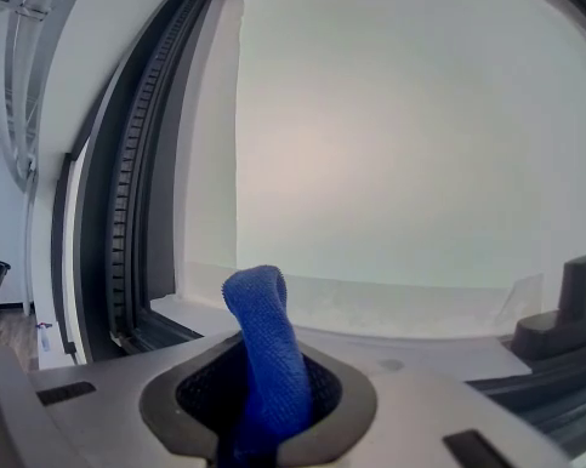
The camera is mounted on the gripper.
camera depth of pixel (x=402, y=260): 12.8 centimetres
pixel (x=227, y=315) distance from viewpoint: 16.2 centimetres
depth reading for pixel (x=375, y=204): 13.7 centimetres
viewer distance to pixel (x=329, y=91): 15.5 centimetres
pixel (x=369, y=314) vs pixel (x=203, y=87) closest: pixel (x=369, y=314)
Distance (pixel (x=203, y=87), pixel (x=375, y=204)): 29.5 centimetres
camera-to-pixel (x=164, y=229) distance: 18.0 centimetres
